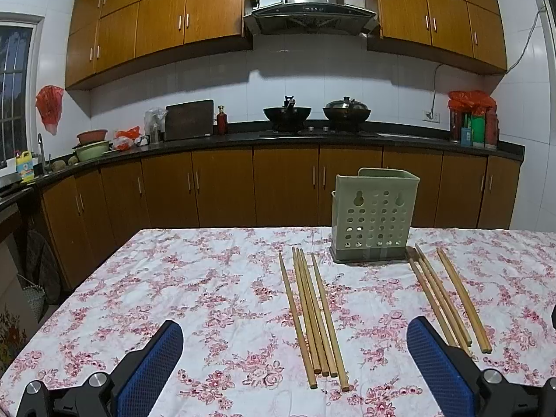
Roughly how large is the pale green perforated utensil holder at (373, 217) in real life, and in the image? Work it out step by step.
Actual span ≈ 15.8 cm
Opposite edges: (373, 261), (376, 168)
Span in pixels = √((376 - 373)² + (261 - 168)²) = 93 px
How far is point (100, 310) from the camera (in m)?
0.31
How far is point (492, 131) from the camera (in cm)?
161.8
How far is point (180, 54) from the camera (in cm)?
151.5
